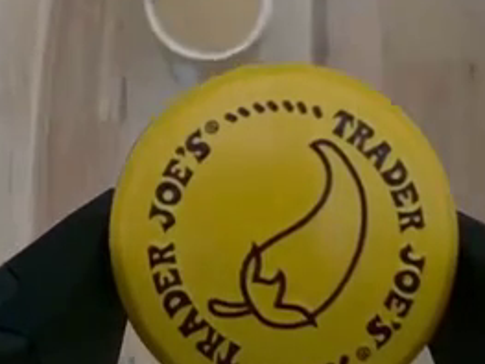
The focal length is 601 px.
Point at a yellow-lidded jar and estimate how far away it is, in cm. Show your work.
Position in the image: (282, 239)
Edges: (109, 241), (458, 241)
Apparent size = 458 - 109 = 349 px
True size ~ 4.8 cm
Depth = focal length * true size / apparent size = 601 * 4.8 / 349 = 8.3 cm
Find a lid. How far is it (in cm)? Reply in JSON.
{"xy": [132, 265], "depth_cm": 8.1}
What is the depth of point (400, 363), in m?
0.080
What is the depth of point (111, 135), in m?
0.378
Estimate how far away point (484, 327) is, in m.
0.079
